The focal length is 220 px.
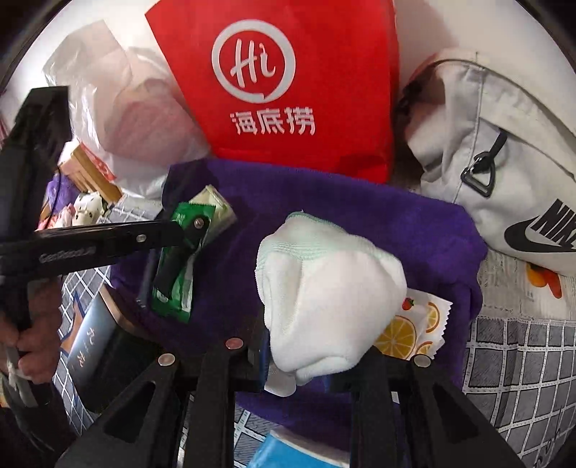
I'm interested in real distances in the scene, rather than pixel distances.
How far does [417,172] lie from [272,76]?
201mm

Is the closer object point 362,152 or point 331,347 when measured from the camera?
point 331,347

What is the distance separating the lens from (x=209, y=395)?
0.05 m

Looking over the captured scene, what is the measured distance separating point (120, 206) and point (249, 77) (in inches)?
14.41

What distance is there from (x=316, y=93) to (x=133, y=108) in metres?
0.24

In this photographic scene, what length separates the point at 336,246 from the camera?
0.254ft

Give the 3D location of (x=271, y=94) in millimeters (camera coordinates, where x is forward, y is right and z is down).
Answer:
(164, -19, -134)

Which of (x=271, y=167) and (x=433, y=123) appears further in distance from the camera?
(x=271, y=167)

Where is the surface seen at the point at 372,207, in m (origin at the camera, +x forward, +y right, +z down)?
(0.202, 0.076, -0.036)

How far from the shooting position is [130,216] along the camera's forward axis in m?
0.31

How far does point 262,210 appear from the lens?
0.806 feet

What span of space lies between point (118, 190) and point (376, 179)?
36.98 inches

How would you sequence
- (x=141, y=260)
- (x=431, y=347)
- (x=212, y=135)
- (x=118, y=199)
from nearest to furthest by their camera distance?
(x=431, y=347) < (x=141, y=260) < (x=212, y=135) < (x=118, y=199)

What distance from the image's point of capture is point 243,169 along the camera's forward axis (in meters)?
0.25

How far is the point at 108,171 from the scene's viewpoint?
233 mm

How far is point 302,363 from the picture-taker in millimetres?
68

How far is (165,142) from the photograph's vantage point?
24.3 centimetres

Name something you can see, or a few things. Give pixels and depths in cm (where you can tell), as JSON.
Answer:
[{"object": "fruit-printed sachet", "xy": [414, 327], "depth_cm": 10.7}, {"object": "blue box", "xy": [90, 342]}, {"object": "white logo", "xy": [289, 67], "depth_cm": 13.5}, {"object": "purple towel", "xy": [360, 216], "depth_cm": 21.0}, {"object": "green cuff", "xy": [324, 288], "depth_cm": 6.9}, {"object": "green wipes packet", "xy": [180, 216]}]
